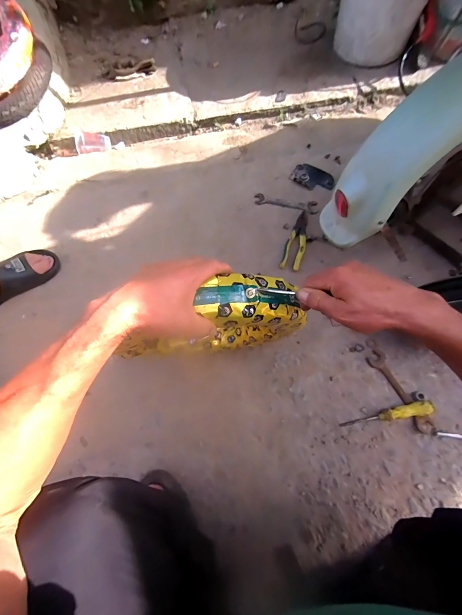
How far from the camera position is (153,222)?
0.861 m

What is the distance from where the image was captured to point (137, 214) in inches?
34.16

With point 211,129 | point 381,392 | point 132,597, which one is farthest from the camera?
point 211,129

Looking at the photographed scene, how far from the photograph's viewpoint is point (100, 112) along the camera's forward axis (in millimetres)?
1023

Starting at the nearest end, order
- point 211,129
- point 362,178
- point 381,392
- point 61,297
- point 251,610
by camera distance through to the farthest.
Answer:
point 362,178 → point 251,610 → point 381,392 → point 61,297 → point 211,129

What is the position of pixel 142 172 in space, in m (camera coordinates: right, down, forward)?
(-0.294, -0.449, 0.909)

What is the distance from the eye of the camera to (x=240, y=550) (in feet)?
1.849

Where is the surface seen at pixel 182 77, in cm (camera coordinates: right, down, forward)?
(-19.1, -90.0, 107.1)

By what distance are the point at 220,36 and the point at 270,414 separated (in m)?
1.477

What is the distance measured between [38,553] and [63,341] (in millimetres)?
171

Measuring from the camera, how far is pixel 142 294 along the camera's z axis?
0.295m

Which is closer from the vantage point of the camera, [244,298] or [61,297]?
[244,298]

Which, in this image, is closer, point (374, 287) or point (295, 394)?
point (374, 287)

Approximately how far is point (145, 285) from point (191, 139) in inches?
34.13

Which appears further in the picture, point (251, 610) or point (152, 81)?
point (152, 81)

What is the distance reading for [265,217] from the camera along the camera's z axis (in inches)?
33.00

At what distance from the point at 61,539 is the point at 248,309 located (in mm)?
285

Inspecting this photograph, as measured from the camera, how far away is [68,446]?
0.641 metres

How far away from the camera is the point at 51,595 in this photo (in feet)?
0.689

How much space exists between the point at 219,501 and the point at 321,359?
0.396 metres

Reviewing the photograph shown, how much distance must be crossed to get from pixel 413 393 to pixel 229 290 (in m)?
0.578

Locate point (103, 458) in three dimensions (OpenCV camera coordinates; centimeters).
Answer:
(-29.9, 35.3, 64.1)

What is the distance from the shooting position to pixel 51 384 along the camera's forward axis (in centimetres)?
25.2
